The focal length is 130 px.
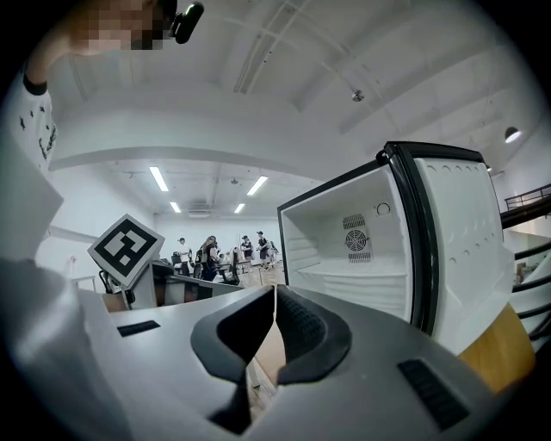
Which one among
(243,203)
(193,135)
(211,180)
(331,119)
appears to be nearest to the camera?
(193,135)

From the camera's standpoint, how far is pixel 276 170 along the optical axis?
180.8 centimetres

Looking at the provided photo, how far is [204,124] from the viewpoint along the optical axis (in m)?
1.231

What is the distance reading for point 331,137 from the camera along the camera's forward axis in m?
2.465

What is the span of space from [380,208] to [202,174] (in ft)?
12.498

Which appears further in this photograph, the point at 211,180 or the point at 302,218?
the point at 211,180

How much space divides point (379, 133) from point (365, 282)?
3.975m

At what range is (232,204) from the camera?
16.451 ft

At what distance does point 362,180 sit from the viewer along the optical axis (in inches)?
10.56

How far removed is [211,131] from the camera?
1.258 metres

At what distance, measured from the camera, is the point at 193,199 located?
424.2 cm

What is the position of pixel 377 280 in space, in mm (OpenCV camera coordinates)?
(355, 211, 363)

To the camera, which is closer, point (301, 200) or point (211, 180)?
point (301, 200)

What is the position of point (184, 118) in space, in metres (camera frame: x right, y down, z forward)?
(-1.087, -1.213, 1.122)

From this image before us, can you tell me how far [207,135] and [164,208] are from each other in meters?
4.797

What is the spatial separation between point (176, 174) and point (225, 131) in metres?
2.581

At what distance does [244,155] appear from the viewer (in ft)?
4.621
